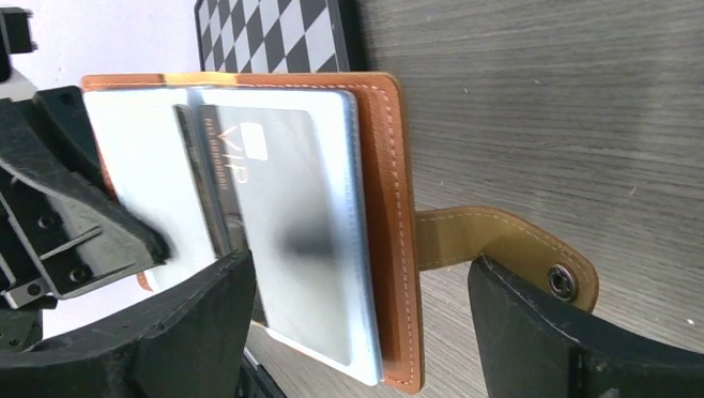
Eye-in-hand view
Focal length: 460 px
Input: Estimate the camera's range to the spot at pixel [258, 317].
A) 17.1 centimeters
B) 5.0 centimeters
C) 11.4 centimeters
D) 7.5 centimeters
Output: A
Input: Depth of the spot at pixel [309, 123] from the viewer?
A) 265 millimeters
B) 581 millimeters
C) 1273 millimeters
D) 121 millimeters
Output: D
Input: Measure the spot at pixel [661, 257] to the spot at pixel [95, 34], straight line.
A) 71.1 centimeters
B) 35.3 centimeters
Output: A
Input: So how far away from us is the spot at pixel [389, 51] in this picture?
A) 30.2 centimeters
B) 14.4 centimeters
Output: A
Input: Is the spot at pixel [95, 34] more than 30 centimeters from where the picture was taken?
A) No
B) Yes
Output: B
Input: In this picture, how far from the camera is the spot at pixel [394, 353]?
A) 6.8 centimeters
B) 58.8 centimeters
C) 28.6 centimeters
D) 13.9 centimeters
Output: D
